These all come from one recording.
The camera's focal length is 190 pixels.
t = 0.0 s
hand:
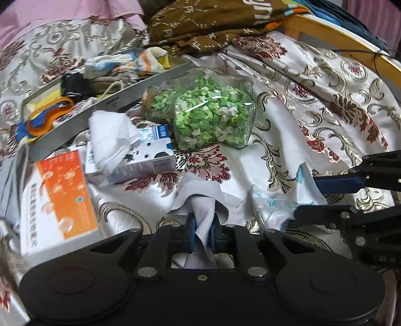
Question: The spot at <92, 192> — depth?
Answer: Its depth is about 0.193 meters.

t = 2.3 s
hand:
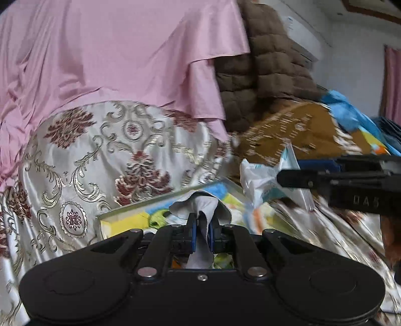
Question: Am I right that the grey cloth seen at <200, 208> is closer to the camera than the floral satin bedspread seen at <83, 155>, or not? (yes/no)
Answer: Yes

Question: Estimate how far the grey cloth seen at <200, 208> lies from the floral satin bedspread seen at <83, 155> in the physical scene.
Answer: Approximately 0.383 meters.

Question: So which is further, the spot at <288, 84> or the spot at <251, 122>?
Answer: It's the spot at <251, 122>.

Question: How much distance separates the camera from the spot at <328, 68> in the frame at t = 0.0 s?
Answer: The camera is 0.308 meters from the spot at <328, 68> in the frame at t = 0.0 s.

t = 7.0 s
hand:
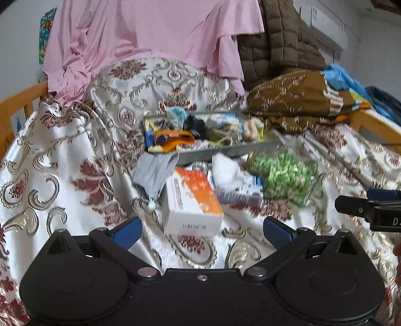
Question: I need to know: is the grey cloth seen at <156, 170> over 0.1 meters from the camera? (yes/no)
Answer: Yes

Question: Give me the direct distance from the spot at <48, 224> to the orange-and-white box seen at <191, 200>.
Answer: approx 0.198 meters

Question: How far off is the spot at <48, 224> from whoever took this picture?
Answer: It's 0.163 meters away.

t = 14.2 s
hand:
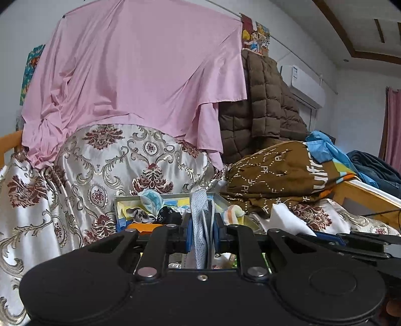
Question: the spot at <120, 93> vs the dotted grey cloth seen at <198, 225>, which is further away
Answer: The spot at <120, 93> is deeper.

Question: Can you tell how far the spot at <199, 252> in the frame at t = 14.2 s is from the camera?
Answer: The camera is 0.120 meters from the spot at <199, 252> in the frame at t = 14.2 s.

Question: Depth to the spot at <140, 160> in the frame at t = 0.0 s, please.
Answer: Roughly 0.203 meters from the viewpoint.

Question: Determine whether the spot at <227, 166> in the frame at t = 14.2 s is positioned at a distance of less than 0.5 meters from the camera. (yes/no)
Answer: No

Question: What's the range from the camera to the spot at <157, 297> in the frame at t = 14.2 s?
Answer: The camera is 0.047 meters from the spot at <157, 297> in the frame at t = 14.2 s.

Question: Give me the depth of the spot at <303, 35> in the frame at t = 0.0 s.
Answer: About 0.385 meters.

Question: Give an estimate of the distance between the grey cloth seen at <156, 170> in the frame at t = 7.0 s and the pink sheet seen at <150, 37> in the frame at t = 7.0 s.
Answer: Straight line: 0.937 meters.

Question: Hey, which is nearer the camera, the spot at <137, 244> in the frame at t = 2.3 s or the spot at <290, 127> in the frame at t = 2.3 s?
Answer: The spot at <137, 244> in the frame at t = 2.3 s, it seems.

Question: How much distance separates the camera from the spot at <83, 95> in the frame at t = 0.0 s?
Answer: I'd say 0.279 meters.

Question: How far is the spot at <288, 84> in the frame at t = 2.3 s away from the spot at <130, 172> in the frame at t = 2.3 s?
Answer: I get 0.608 meters.

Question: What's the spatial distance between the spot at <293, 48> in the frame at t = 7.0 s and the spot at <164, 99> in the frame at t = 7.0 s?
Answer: It's about 0.651 meters.

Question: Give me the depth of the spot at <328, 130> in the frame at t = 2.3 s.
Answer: The depth is 0.462 meters.

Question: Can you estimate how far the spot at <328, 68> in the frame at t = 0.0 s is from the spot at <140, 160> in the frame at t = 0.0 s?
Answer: Approximately 0.437 meters.

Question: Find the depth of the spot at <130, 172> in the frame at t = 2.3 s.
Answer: The depth is 0.446 meters.

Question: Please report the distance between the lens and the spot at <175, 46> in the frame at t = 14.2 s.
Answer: Its depth is about 0.969 meters.

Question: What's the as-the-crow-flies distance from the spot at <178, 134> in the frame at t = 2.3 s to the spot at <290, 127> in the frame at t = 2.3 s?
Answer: Straight line: 0.339 meters.

